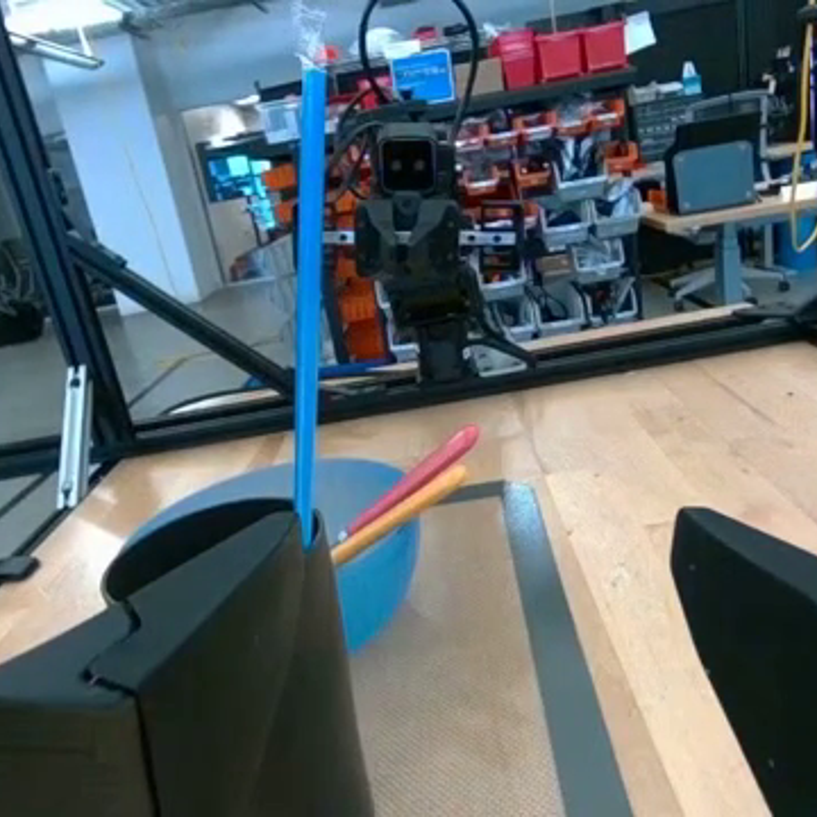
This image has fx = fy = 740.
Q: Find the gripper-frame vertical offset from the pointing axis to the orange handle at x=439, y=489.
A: For the arm to point straight at the orange handle at x=439, y=489, its up/down shift in the end effector's frame is 10.7 centimetres down.
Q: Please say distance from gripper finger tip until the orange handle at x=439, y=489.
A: Distance from the claw tips to the orange handle at x=439, y=489 is estimated at 25.6 centimetres.
